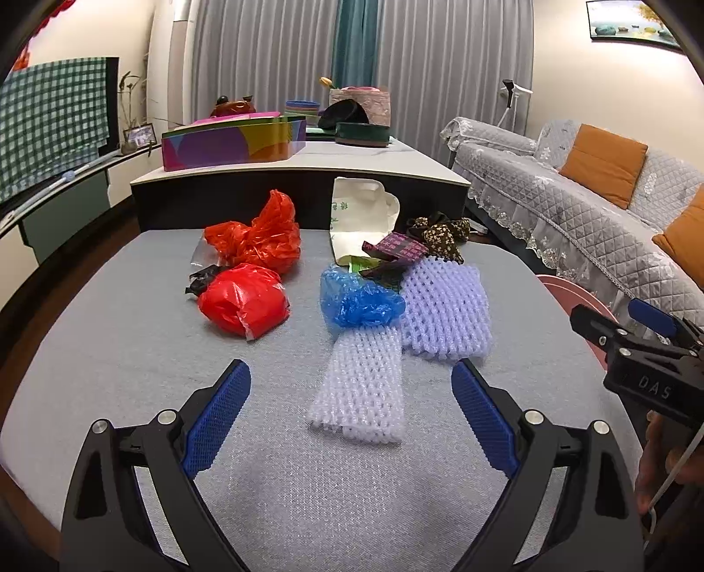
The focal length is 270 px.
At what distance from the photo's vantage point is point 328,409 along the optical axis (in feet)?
0.518

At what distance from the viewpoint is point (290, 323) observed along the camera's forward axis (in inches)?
9.84

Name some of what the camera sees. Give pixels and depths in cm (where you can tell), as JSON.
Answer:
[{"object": "white paper bag", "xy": [359, 216], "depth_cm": 37.8}, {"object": "grey mat", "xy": [132, 352], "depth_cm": 19.2}, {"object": "patterned cloth", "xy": [440, 231], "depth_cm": 32.8}, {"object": "white foam net", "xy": [361, 392]}, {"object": "red bag", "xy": [260, 238], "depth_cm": 27.7}, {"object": "blue plastic wad", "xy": [359, 302], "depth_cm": 21.7}]

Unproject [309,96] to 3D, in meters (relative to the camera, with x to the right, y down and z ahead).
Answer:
(-0.328, -1.477, 1.703)

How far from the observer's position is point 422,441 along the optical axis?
16.3 centimetres

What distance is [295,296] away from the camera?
0.282 meters

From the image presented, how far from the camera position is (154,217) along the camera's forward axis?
38.0 centimetres

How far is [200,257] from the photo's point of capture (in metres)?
0.322

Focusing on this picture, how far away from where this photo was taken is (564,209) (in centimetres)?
65.4

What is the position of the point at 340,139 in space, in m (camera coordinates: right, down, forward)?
(-0.031, -0.374, 0.615)

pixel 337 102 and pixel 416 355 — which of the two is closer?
pixel 416 355

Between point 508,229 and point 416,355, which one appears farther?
point 508,229

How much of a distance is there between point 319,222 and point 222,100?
38.3 centimetres

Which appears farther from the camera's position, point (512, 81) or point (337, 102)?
point (512, 81)

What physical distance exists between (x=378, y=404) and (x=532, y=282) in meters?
0.323

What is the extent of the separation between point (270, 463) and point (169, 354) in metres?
0.138

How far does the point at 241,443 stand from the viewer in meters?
0.151
